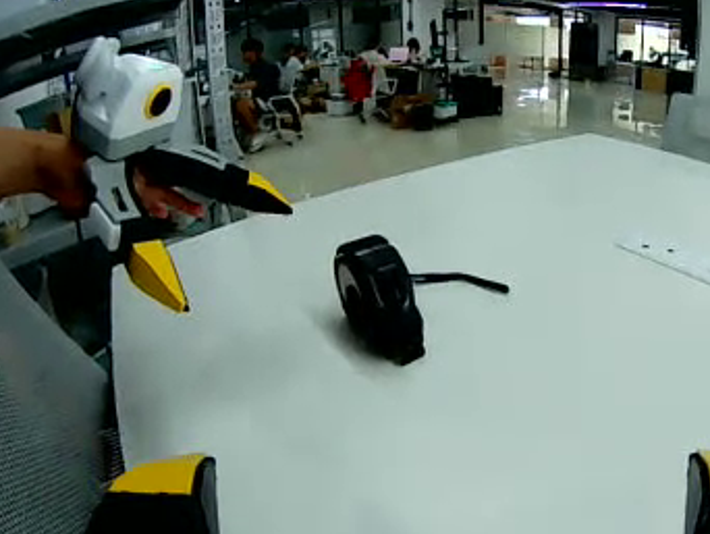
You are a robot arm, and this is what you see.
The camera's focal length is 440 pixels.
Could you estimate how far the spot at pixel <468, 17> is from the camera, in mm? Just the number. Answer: 5456
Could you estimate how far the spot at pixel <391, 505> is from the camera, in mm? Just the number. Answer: 243
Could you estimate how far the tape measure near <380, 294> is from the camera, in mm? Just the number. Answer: 353
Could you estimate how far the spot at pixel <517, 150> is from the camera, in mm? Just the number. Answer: 950
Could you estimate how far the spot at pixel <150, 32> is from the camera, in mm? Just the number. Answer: 1808
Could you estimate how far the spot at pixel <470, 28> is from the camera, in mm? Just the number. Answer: 5501
